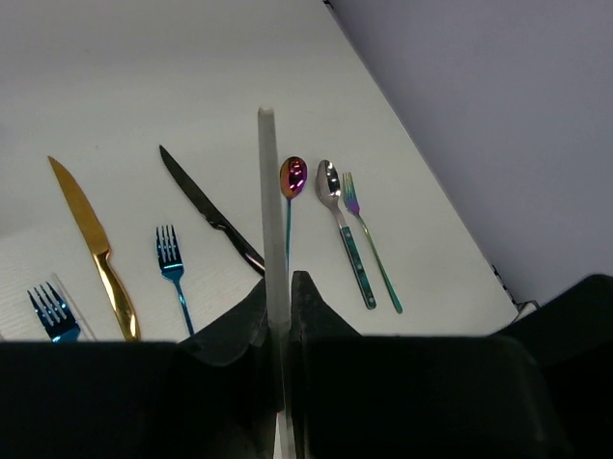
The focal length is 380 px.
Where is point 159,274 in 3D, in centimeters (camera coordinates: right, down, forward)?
(-15.3, 4.7, 38.9)

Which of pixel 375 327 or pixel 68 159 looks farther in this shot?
pixel 375 327

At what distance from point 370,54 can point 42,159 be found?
0.588m

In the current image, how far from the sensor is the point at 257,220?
1.527 feet

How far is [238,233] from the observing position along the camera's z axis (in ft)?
1.456

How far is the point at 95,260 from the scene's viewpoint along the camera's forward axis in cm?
36.3

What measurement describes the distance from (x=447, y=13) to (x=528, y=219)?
0.359m

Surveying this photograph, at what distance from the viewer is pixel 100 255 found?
14.44 inches

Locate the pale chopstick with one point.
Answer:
[269, 200]

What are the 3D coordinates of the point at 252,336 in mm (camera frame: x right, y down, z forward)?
(-12, 23, 81)

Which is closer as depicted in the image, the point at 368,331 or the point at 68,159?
the point at 68,159

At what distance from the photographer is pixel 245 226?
0.455 meters

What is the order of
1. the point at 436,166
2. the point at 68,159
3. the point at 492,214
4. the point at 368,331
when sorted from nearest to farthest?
the point at 68,159 → the point at 368,331 → the point at 492,214 → the point at 436,166

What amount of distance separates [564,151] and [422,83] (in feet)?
0.841

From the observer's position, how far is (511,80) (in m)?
0.569

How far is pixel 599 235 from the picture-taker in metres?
0.558

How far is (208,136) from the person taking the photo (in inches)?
18.71

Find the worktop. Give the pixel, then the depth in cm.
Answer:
(192, 75), 49.9 cm

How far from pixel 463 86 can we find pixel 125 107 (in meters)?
0.514

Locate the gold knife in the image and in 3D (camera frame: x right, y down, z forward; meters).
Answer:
[96,243], at (-0.208, 0.014, 0.368)
